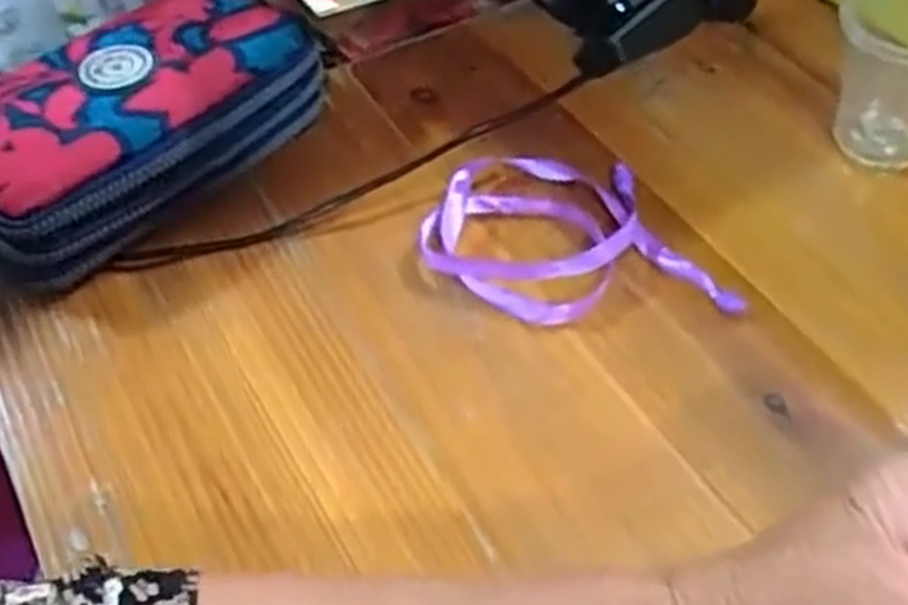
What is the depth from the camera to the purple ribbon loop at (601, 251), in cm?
45.9
